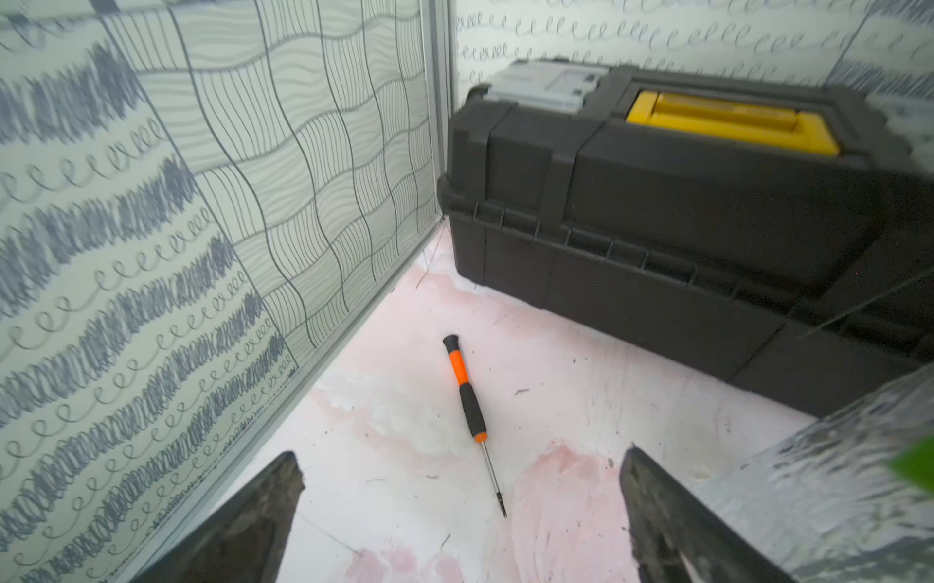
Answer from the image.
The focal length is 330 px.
What direction should the gripper shift laterally to get farther from the black toolbox at <656, 211>?
left

With the black toolbox at <656, 211> as the goal, is the required motion of the small screwdriver at <465, 388> to the left or to the right in the image?
right

If the small screwdriver at <465, 388> were slid to the black toolbox at <656, 211>, which way would it move in the image, down or up?
up

Determine whether a 0.075 m forward translation of the gripper moves the fingertips beyond the point level with the black toolbox at <656, 211>.
no

